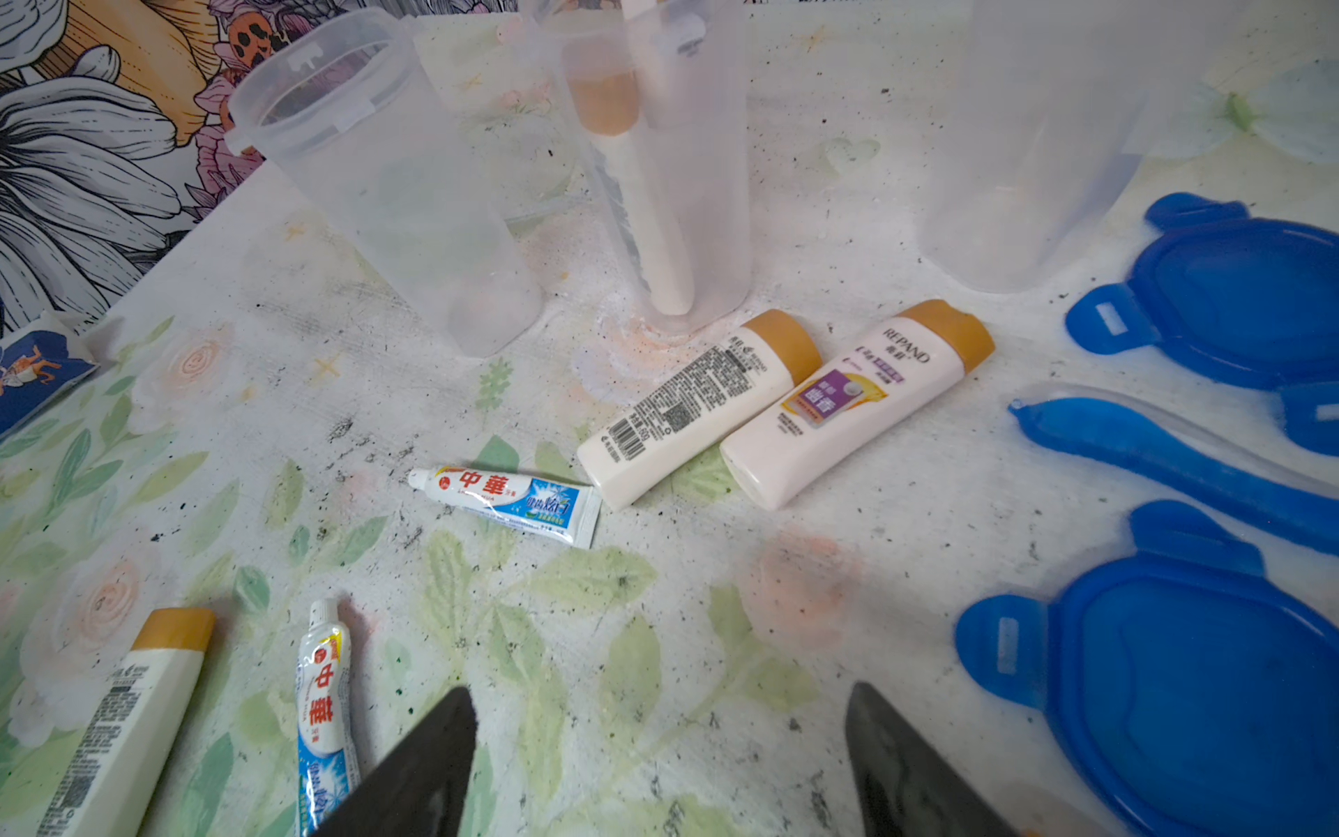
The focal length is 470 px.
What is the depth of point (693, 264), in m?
0.23
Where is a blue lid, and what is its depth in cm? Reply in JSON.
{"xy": [1178, 667], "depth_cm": 14.8}
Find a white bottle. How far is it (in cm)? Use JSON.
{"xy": [932, 344], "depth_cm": 19.7}
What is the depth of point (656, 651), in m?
0.19
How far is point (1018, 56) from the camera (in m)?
0.16
